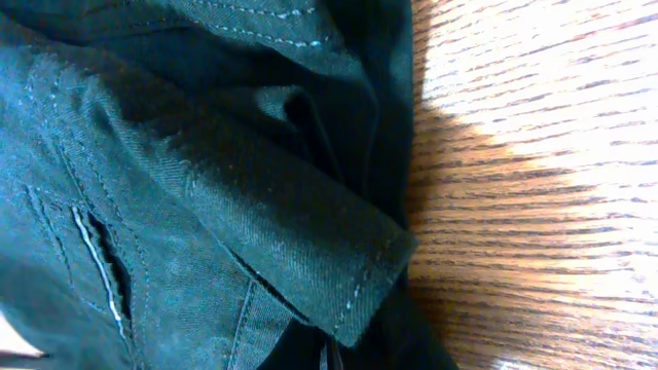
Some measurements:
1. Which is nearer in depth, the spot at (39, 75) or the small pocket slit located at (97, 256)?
In this photo, of the spot at (39, 75) and the small pocket slit located at (97, 256), the one closer to the camera is the spot at (39, 75).
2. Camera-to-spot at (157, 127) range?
From where the picture was taken, the spot at (157, 127) is about 10.9 centimeters away.
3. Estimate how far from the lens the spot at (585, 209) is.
Along the camera's viewing axis, the spot at (585, 209) is 6.3 centimeters out.
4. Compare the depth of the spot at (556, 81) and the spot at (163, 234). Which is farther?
Depth comparison of the spot at (556, 81) and the spot at (163, 234): the farther is the spot at (163, 234).
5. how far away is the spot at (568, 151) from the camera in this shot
The spot at (568, 151) sits 6.3 centimeters from the camera.
